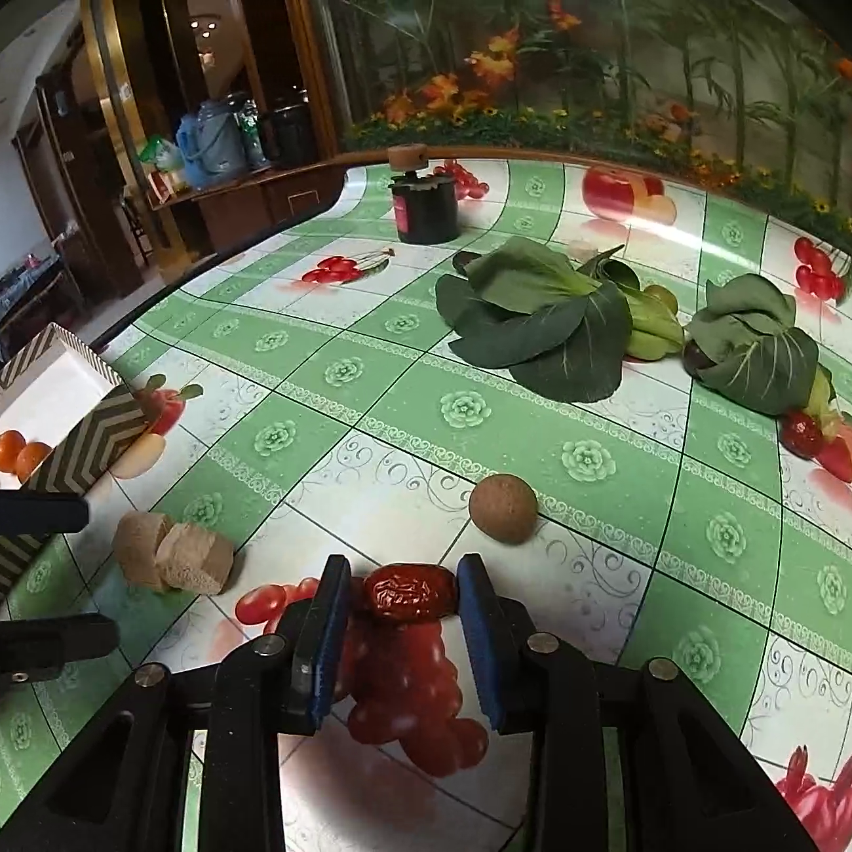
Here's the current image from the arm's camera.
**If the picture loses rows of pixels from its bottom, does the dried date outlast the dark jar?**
No.

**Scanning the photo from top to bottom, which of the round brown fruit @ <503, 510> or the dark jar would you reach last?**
The round brown fruit.

